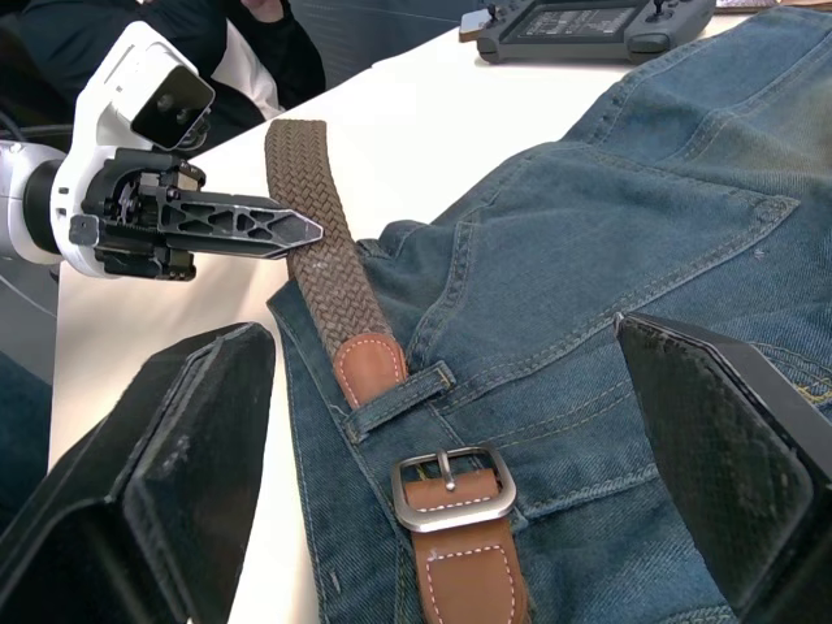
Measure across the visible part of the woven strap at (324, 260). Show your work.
Real size: about 3.3 cm
Endpoints: (292, 271), (355, 250)
Size in the image = sqrt((355 - 292)^2 + (271 - 250)^2) = 66 px
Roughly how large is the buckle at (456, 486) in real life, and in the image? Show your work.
Real size: about 4.2 cm
Endpoints: (392, 499), (510, 476)
Size in the image = sqrt((510 - 392)^2 + (499 - 476)^2) = 120 px
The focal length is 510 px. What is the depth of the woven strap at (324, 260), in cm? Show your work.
Depth = focal length * real size / size in the image = 510 * 3.3 / 66 = 25.5 cm
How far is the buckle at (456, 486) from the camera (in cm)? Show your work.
Depth = focal length * real size / size in the image = 510 * 4.2 / 120 = 17.9 cm
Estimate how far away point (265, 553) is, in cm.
20.1
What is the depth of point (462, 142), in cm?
40.1
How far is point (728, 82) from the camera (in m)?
0.338
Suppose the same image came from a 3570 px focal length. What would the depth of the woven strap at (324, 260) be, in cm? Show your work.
Depth = focal length * real size / size in the image = 3570 * 3.3 / 66 = 178.5 cm
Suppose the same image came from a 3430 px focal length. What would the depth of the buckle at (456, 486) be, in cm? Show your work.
Depth = focal length * real size / size in the image = 3430 * 4.2 / 120 = 120.0 cm
